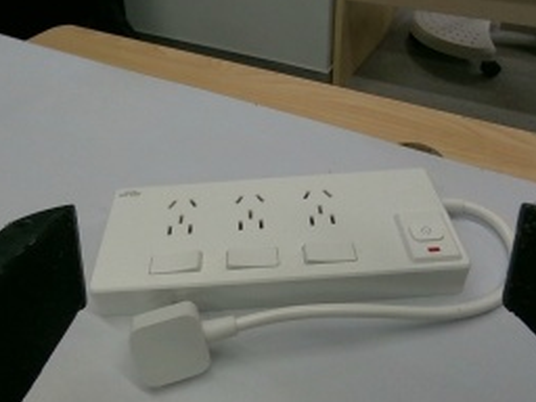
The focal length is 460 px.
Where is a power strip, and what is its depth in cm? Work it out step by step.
Position in the image: (323, 237)
Endpoints: (99, 253), (454, 230)
Size in pixels = sqrt((454 - 99)^2 + (253 - 230)^2) = 356 px
Actual size ≈ 21.0 cm
Depth = focal length * actual size / size in pixels = 460 * 21.0 / 356 = 27.1 cm
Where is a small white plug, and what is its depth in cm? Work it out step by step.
Position in the image: (168, 340)
Endpoints: (132, 356), (204, 332)
Size in pixels = sqrt((204 - 132)^2 + (356 - 332)^2) = 76 px
Actual size ≈ 3.6 cm
Depth = focal length * actual size / size in pixels = 460 * 3.6 / 76 = 21.8 cm
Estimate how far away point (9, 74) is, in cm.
51.5
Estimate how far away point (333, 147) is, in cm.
37.3
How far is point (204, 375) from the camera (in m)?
0.236
